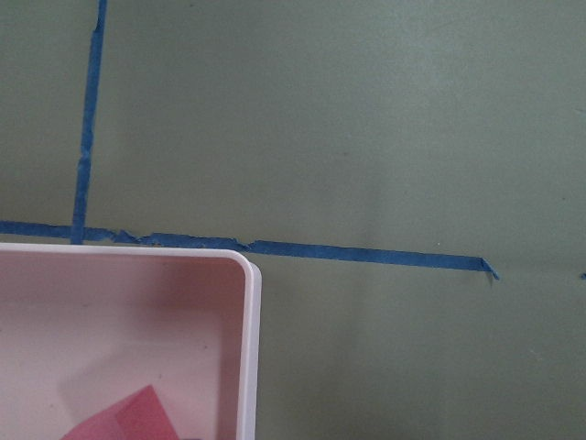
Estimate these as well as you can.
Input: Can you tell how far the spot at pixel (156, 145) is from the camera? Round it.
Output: 33 cm.
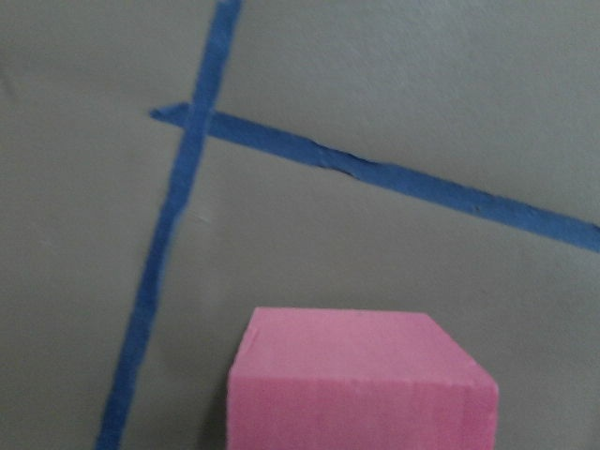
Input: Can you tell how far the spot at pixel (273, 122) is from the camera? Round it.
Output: 18 cm.
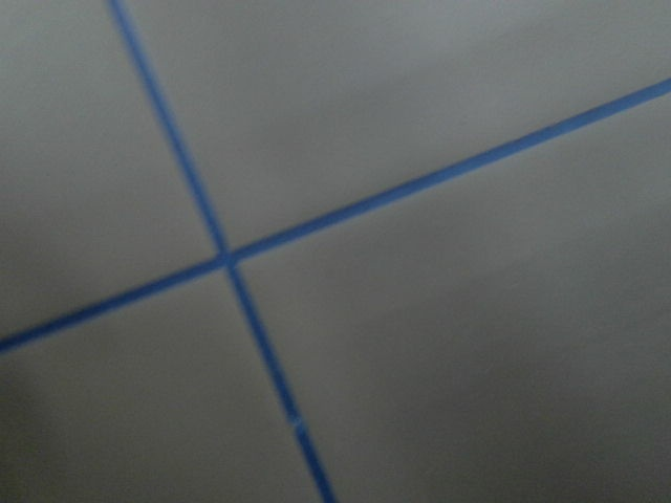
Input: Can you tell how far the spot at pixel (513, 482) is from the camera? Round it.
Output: 36 cm.
